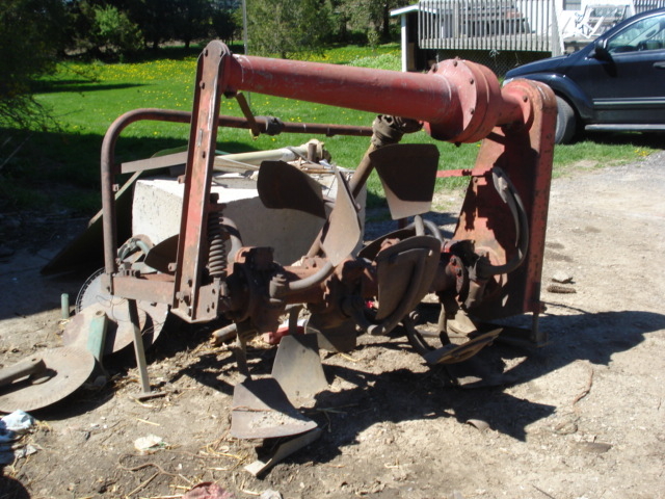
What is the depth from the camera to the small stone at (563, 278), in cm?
498.4
